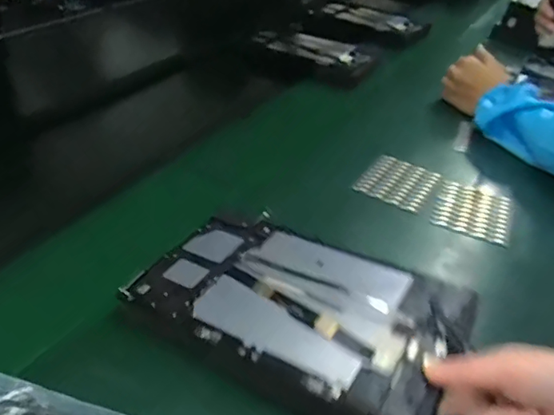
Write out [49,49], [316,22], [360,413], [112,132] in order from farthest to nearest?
[112,132]
[49,49]
[316,22]
[360,413]

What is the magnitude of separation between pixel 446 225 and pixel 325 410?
310 mm

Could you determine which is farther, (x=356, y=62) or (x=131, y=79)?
(x=131, y=79)

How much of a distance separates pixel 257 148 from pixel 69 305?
516mm

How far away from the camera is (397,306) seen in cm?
39.2

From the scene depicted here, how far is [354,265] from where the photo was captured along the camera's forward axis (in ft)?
1.453

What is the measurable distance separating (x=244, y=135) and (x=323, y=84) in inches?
8.17

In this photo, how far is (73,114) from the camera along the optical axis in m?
1.550

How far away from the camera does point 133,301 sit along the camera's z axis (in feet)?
1.348

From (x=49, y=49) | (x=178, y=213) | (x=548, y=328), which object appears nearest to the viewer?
(x=548, y=328)

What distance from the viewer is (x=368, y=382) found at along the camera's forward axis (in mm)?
340

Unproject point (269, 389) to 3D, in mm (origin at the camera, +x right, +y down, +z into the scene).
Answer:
(-5, 121, 350)

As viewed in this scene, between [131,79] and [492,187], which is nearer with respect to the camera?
[492,187]

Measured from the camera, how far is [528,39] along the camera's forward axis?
126.8 cm

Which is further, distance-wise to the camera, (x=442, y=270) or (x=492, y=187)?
(x=492, y=187)

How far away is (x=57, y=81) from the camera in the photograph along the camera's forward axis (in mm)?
1472

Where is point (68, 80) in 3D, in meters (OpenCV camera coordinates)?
(-0.589, -0.360, 1.484)

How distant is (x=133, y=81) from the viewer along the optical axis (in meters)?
1.514

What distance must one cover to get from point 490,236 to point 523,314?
0.106 metres

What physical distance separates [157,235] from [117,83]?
102.3 centimetres

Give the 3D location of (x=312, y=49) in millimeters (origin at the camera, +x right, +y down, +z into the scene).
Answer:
(63, -282, 940)

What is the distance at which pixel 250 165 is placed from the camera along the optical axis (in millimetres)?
1073

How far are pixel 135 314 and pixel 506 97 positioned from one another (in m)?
0.576
